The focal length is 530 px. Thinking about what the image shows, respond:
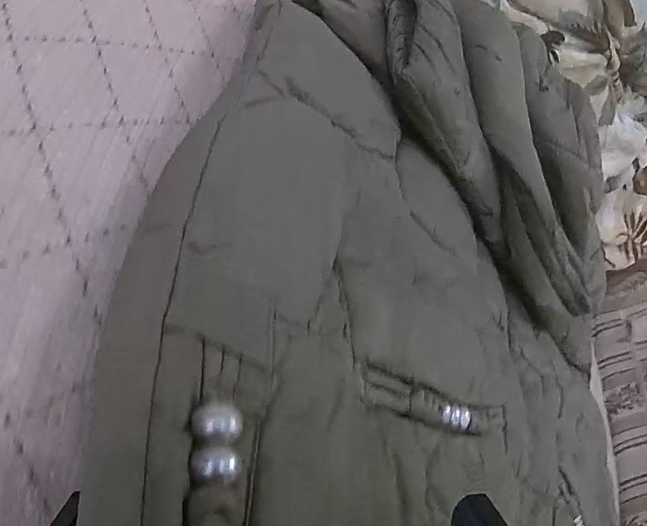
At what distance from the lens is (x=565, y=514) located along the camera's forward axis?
301 millimetres

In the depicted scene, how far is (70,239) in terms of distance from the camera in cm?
12.8

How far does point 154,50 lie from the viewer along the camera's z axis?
185 mm

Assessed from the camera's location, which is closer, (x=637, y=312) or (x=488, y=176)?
(x=488, y=176)

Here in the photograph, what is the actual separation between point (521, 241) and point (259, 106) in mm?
222

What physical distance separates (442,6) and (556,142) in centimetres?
13.3

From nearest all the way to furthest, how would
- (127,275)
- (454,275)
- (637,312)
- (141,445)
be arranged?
(141,445) < (127,275) < (454,275) < (637,312)

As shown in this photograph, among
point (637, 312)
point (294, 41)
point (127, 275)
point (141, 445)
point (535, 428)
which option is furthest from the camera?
point (637, 312)

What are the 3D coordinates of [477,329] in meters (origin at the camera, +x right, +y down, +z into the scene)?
(0.077, 0.031, 0.254)

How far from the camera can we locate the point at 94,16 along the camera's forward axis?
0.539 feet

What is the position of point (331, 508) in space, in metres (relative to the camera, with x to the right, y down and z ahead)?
(0.003, 0.062, 0.123)

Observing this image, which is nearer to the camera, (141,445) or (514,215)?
(141,445)

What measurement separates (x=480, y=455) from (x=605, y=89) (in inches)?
29.49

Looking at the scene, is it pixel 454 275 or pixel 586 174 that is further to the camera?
pixel 586 174

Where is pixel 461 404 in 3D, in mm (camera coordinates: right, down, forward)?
(58, 57, 209)

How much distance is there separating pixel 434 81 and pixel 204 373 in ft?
0.68

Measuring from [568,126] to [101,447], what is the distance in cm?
37.3

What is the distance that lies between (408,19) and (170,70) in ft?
0.49

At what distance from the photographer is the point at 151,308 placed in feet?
0.38

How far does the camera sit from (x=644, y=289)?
95.5cm

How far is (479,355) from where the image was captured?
0.24 metres

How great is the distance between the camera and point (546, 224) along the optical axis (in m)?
0.32

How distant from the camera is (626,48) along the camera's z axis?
77.2cm
